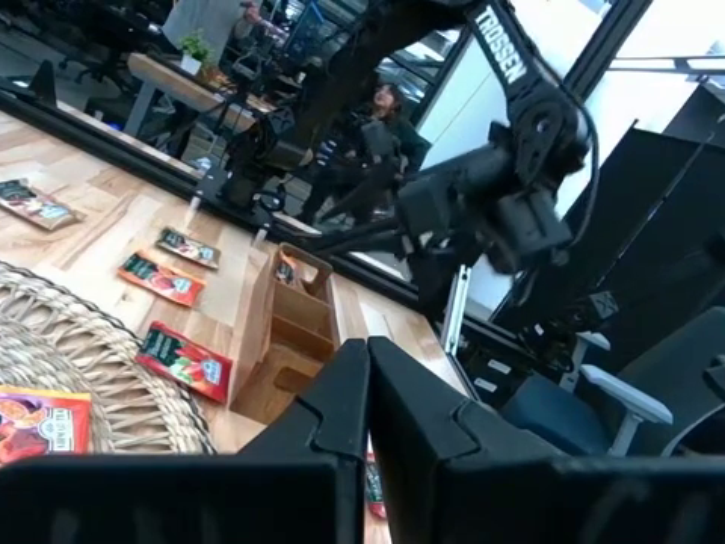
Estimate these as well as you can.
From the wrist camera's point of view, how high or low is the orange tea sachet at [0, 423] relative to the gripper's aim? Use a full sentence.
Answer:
In the wrist camera image, the vertical offset of the orange tea sachet at [0, 423] from the gripper's pointing line is 103 mm down.
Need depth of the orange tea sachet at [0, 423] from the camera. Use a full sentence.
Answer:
The distance between the lens and the orange tea sachet at [0, 423] is 253 mm.
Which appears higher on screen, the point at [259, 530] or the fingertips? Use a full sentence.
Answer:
In the image, the fingertips appear higher than the point at [259, 530].
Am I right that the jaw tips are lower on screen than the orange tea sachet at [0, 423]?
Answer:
No.
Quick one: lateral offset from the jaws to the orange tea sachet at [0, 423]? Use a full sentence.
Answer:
The lateral offset of the orange tea sachet at [0, 423] from the gripper fingertips is 180 mm to the left.
